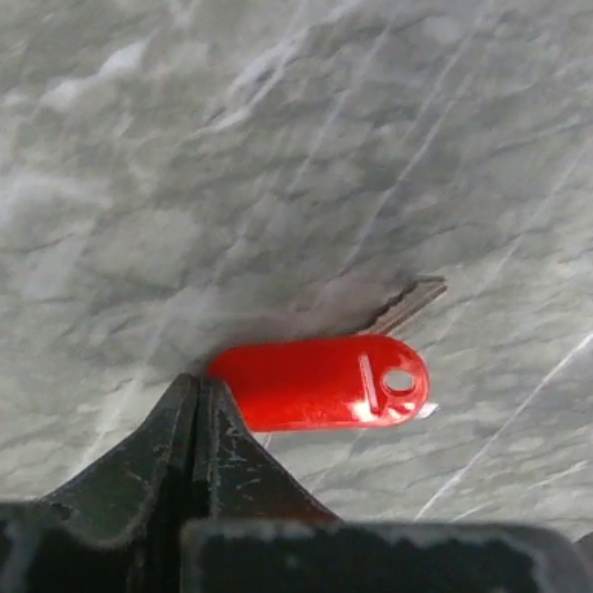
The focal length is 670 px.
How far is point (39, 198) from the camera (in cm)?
11.9
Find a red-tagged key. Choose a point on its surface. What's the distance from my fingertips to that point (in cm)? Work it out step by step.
Where the fingertips would meet: pixel (202, 387), depth ≈ 14.9 cm
Red-tagged key: pixel (329, 382), depth ≈ 13.9 cm
Forward = object depth − fingertip depth = 13.9 − 14.9 = -1.0 cm
Right of the fingertips ≈ 2.7 cm
Down from the fingertips ≈ -0.2 cm
Straight-line distance = √(forward² + right² + down²) = √((-1.0)² + 2.7² + (-0.2)²) = 2.9 cm
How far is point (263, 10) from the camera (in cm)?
10.5
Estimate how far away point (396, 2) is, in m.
0.108
